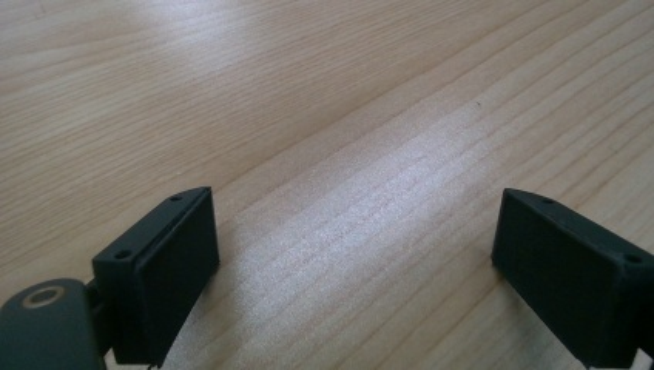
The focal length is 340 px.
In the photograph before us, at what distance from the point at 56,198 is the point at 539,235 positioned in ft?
0.466

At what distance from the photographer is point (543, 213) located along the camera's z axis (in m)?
0.073

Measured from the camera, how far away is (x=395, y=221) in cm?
10.7

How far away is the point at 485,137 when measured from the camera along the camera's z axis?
12.2 cm

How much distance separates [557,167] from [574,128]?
0.067 feet

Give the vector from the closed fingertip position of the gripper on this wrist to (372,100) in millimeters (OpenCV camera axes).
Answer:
(8, -40, 17)

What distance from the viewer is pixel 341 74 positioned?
137mm

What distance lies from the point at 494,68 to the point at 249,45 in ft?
0.343

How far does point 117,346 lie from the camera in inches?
2.45

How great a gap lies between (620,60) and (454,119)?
8.3 centimetres

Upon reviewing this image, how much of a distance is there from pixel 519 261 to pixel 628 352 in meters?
0.025

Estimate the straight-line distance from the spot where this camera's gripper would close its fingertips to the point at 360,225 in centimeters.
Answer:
0.9

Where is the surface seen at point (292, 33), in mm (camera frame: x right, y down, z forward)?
(-16, -68, 149)

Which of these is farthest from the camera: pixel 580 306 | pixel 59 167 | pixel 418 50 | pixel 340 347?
pixel 418 50

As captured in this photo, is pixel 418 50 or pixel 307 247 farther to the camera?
pixel 418 50

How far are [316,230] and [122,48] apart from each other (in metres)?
0.119

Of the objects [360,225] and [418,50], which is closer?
[360,225]

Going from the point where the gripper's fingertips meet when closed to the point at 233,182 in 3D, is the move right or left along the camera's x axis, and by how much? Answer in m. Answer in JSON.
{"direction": "left", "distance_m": 0.041}

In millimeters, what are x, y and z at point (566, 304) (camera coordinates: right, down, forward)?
(49, 24, 67)

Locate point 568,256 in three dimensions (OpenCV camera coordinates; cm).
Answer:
(4.8, 1.4, 6.6)

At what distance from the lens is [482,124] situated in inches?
4.92

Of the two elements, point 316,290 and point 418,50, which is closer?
point 316,290

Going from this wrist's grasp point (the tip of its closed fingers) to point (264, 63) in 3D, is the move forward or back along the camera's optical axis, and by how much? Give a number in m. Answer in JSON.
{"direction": "forward", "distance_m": 0.026}

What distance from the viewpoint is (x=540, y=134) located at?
123mm

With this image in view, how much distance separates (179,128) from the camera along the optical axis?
124 millimetres

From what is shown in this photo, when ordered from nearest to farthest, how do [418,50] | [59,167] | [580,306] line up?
[580,306]
[59,167]
[418,50]

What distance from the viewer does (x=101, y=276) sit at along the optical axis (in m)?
0.059
